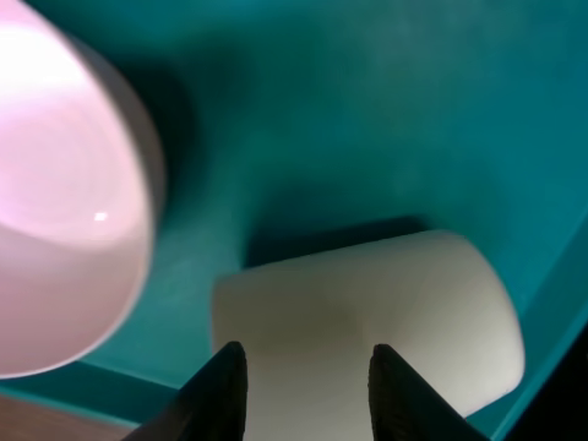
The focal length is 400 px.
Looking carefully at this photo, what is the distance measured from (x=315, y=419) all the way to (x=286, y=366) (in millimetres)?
16

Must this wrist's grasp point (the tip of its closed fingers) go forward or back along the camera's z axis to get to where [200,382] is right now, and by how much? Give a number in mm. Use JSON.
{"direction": "back", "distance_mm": 22}

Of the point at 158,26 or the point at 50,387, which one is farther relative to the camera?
the point at 50,387

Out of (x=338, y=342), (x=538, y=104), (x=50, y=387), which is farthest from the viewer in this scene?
(x=50, y=387)

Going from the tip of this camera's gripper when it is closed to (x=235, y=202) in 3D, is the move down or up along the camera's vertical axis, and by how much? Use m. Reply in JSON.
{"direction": "up", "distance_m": 0.041}

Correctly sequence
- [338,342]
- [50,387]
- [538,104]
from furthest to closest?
[50,387] > [538,104] > [338,342]

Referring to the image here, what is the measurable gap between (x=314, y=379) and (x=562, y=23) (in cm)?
14.1

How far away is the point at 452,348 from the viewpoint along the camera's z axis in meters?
0.124

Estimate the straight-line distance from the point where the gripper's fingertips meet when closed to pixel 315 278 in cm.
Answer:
4.2

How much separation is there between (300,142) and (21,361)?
4.65 inches

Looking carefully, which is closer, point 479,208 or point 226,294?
point 226,294

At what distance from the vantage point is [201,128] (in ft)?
0.482

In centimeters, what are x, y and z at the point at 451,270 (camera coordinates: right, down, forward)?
(5.4, 1.7, 13.5)

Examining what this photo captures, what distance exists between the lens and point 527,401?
0.167m

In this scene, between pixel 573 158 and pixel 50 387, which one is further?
pixel 50 387

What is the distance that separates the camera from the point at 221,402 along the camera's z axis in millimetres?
71

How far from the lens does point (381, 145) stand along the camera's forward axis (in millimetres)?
147

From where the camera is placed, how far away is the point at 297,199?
6.12 inches

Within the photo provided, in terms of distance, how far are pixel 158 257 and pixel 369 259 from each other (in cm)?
8.7

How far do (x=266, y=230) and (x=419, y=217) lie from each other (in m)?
0.061

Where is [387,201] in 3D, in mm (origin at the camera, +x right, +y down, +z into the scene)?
(37, -7, 154)

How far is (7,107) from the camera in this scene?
0.145 meters

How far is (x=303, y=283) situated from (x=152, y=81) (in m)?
0.088

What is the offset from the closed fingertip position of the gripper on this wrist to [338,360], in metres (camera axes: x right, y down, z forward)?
(0.010, 0.006, 0.018)

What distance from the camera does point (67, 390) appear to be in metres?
0.178

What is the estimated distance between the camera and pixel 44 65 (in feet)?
0.459

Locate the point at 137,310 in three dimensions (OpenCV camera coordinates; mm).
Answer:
(-68, 39, 176)
